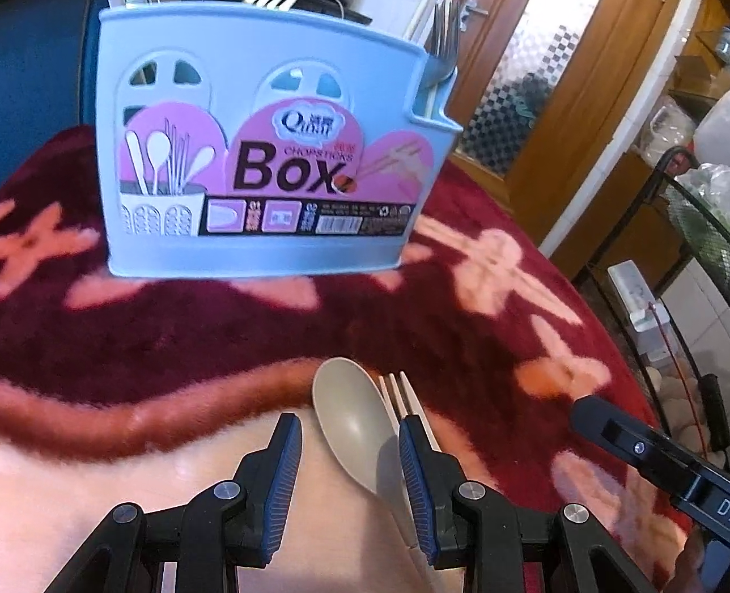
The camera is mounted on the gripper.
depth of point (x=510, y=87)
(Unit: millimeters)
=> The depth is 1201 mm.
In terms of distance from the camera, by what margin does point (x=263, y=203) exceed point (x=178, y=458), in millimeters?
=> About 61 mm.
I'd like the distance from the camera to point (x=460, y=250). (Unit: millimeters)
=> Looks like 282 mm.
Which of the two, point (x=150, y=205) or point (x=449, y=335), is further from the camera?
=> Point (x=449, y=335) is further.
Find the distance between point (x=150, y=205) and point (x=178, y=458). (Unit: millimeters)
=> Straight line: 115 mm.
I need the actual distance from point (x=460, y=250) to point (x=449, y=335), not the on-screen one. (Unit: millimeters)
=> About 110 mm.
